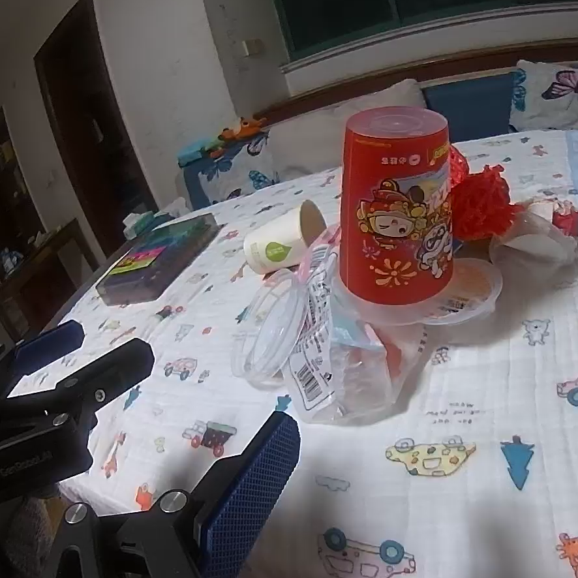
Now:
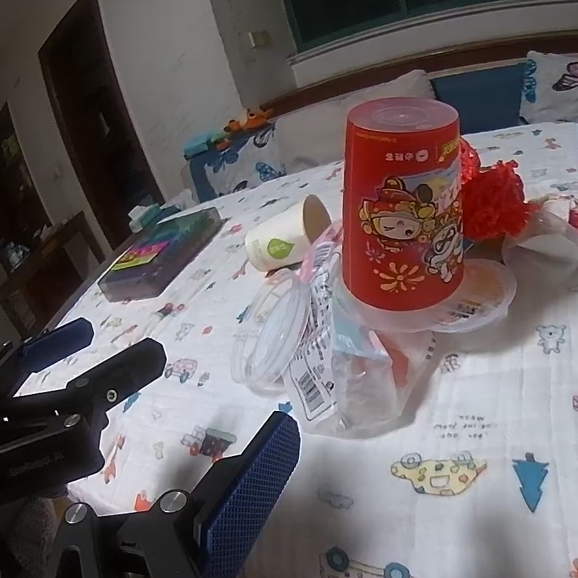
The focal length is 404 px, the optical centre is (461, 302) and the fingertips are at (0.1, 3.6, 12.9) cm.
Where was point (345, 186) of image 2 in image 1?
[343, 188]
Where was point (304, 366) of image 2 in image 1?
[302, 359]
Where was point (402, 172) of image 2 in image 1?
[396, 175]
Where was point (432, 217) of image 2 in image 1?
[424, 216]
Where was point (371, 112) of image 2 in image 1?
[368, 120]
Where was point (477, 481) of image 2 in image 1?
[467, 462]
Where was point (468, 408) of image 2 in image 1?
[457, 396]
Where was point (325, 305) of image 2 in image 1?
[322, 302]
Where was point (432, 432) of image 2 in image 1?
[424, 419]
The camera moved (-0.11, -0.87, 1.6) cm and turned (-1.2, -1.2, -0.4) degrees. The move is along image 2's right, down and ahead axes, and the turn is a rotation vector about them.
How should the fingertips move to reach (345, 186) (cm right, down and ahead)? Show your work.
In image 1: (343, 188)
Lens distortion: small
Without the rotation = (343, 188) rotated by (1.2, 1.2, 0.4) degrees = (352, 179)
Disparity in x = 352 − 345 = 7 px, too small to triangulate
Depth by eye ≈ 19.4 cm
Right of the camera ≈ -5.9 cm
Down from the camera ≈ -5.9 cm
Offset = (right, down, depth) − fingertips = (-5.9, -5.9, 19.4) − (0.1, 3.6, 12.9) = (-6.0, -9.5, 6.5) cm
Between the fingers? no
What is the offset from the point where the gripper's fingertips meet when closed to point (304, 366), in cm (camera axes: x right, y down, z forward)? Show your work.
In image 1: (302, 359)
Lens distortion: too large to triangulate
Depth by eye ≈ 24.2 cm
Right of the camera ≈ -10.0 cm
Down from the camera ≈ 4.1 cm
Offset = (right, down, depth) − fingertips = (-10.0, 4.1, 24.2) − (0.1, 3.6, 12.9) = (-10.1, 0.5, 11.3) cm
Between the fingers? no
